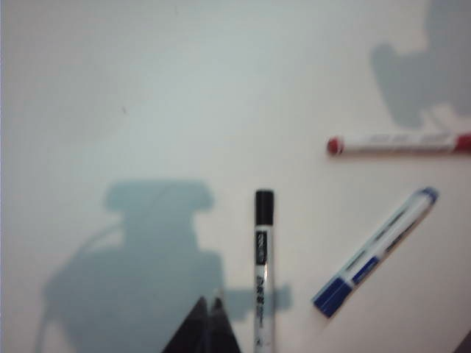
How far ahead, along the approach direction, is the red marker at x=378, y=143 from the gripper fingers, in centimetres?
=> 23.2 cm
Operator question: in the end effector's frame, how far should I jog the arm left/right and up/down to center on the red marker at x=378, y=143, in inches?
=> 5.4 in to the right / 1.8 in down
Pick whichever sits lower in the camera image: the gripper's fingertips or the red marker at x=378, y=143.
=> The gripper's fingertips
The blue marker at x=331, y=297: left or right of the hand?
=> Right
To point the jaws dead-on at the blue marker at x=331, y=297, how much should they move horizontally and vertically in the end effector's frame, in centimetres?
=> 8.1 cm to the right / 13.9 cm down
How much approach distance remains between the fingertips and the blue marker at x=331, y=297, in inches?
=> 5.0 in
